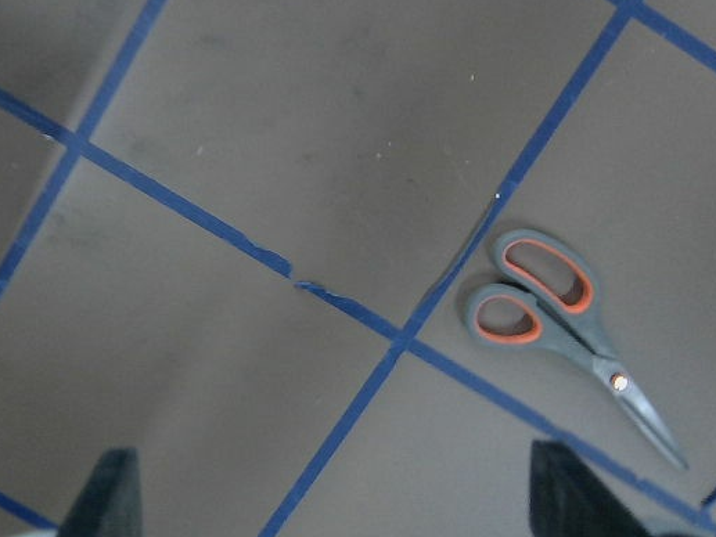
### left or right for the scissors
right

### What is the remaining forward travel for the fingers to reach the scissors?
approx. 243 millimeters

